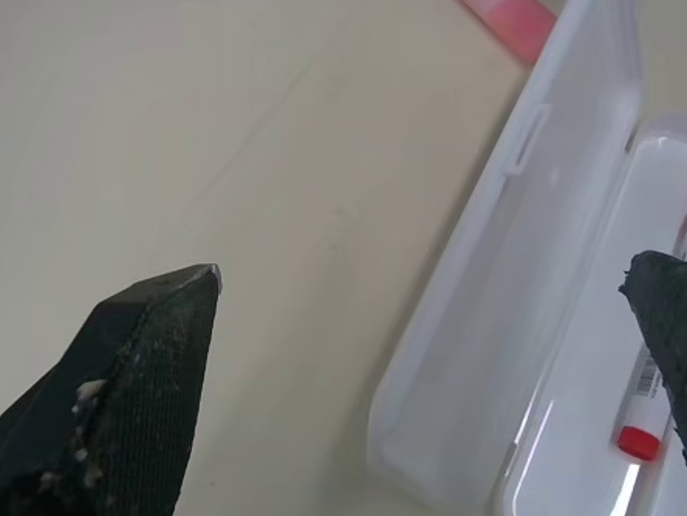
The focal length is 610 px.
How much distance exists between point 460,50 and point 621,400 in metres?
0.193

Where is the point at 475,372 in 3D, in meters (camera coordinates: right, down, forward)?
(0.043, 0.037, 0.196)

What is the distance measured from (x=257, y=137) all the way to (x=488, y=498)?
205mm

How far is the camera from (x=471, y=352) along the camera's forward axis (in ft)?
0.617

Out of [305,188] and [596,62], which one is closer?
[596,62]

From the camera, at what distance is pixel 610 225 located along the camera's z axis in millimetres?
257

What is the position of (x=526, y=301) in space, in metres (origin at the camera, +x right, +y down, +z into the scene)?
(0.067, 0.016, 0.220)

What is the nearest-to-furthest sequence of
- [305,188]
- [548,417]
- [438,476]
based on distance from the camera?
[438,476]
[548,417]
[305,188]

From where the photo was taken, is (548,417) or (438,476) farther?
(548,417)

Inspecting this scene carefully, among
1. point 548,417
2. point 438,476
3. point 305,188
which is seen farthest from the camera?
point 305,188

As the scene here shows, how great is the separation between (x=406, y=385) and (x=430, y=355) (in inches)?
0.47

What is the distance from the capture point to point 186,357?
0.288 ft

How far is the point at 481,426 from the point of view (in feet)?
0.702

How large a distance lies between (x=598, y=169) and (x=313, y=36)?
0.587 ft

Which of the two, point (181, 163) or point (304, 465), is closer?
point (304, 465)

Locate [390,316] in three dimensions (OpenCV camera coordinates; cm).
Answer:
(2.1, 2.5, 26.5)

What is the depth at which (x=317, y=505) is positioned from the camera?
0.779ft

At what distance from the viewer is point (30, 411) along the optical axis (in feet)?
0.212

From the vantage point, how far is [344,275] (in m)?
0.278

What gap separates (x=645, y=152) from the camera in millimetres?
268

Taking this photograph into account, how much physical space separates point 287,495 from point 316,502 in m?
0.012

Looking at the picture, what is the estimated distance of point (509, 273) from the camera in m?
0.199

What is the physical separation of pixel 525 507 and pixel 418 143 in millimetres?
170
